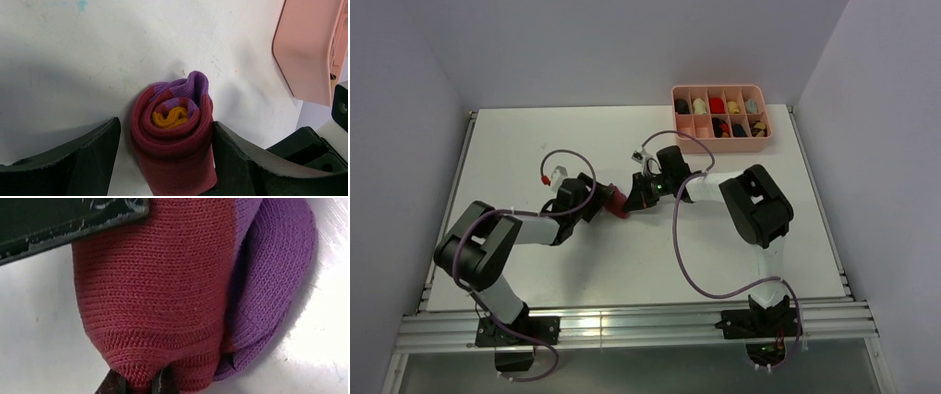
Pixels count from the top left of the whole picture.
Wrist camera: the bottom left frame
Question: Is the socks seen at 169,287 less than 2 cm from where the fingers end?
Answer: No

